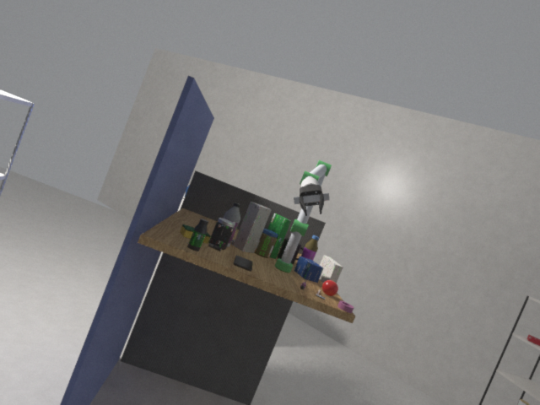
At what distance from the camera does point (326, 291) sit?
4.826 ft

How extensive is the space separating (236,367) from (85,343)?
46.92 inches

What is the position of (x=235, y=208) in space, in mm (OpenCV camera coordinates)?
(-142, 26, 1633)

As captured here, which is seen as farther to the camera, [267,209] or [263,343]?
[263,343]

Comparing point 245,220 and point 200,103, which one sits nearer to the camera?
point 200,103

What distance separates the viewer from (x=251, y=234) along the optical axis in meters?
1.675

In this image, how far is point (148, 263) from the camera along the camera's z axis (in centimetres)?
187.2

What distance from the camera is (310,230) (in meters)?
2.255

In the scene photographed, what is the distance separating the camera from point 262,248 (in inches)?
67.45

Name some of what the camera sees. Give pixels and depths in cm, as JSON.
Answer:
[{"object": "jar", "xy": [222, 233], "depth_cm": 151.4}, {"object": "box", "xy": [251, 228], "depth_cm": 166.3}]

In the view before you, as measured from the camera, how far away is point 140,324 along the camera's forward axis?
2.227m

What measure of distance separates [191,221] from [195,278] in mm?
479

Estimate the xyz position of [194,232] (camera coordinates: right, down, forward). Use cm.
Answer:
(-25.9, 10.3, 135.0)

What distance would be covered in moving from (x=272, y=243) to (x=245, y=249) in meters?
0.121

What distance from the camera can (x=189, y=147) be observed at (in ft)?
5.610

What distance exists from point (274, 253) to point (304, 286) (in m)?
0.388

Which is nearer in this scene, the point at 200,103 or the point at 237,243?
the point at 200,103

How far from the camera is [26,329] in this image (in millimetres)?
2178
